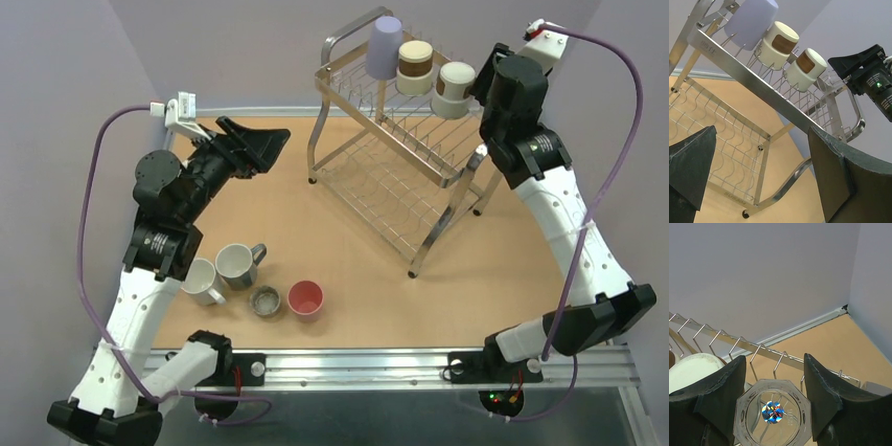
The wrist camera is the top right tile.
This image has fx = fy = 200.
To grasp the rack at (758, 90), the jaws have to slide left.
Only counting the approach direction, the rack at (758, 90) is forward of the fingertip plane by 0.156 metres.
